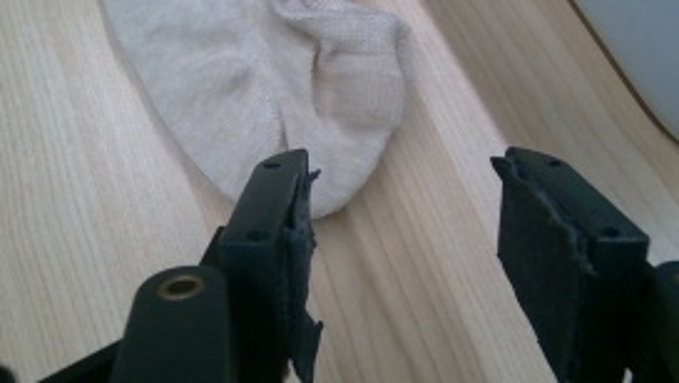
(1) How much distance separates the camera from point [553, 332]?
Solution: 0.078 meters
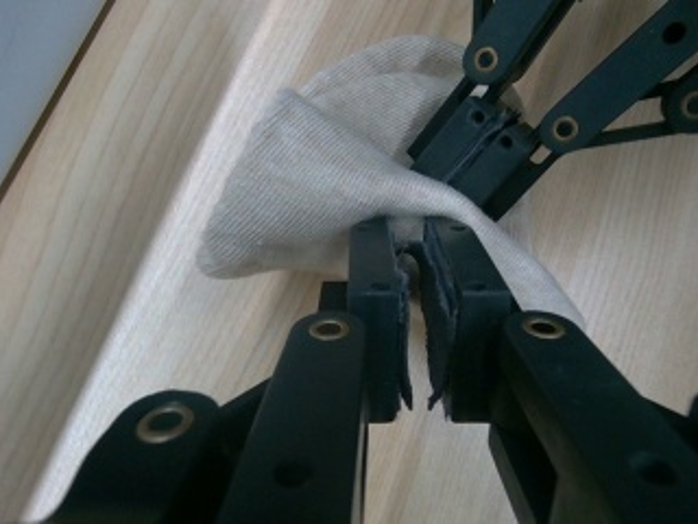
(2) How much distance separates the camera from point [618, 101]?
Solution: 0.088 meters
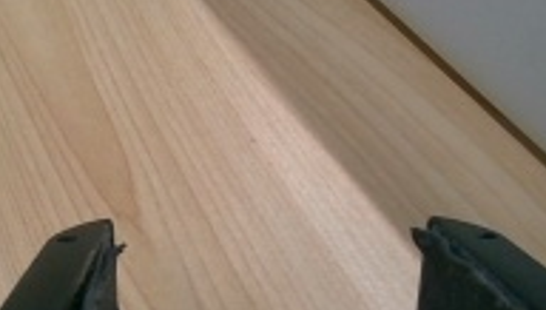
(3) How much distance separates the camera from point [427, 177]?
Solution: 0.165 meters
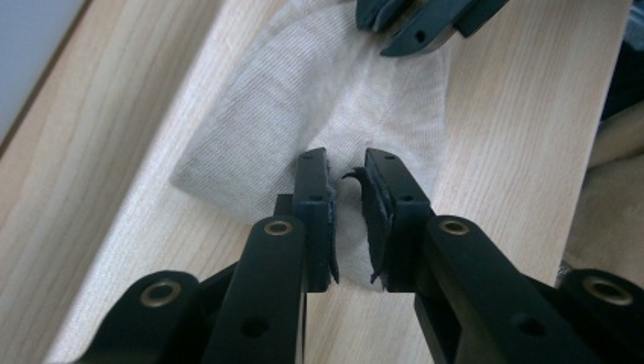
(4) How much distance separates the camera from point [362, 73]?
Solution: 0.116 meters
